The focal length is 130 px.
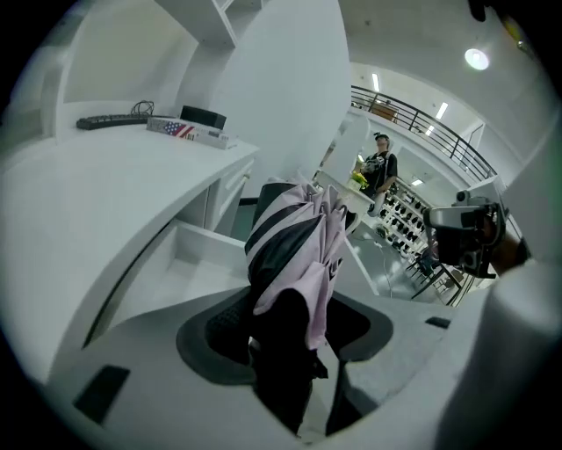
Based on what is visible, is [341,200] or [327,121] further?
[327,121]

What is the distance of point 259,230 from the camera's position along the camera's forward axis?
0.344ft

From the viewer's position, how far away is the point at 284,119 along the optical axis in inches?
41.45

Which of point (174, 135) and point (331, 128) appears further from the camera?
point (331, 128)

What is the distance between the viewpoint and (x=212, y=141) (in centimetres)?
27.7

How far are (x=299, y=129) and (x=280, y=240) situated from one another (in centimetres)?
159.6

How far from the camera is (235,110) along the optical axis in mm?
693

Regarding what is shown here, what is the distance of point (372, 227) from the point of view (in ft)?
10.825

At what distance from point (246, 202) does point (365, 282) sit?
1.542m

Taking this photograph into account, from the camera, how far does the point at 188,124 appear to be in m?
0.243

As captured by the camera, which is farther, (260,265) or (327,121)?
(327,121)

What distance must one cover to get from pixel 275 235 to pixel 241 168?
35.8 cm

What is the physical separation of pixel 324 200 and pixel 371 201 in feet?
5.245

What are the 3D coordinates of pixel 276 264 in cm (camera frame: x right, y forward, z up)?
(-0.5, 9.2, -3.0)

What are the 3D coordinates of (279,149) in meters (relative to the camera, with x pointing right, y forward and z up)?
(-0.033, 1.311, 0.789)

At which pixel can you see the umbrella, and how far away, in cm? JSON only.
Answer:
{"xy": [294, 246], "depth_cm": 9.3}

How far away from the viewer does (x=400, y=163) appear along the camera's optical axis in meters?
2.864

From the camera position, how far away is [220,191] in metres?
0.237
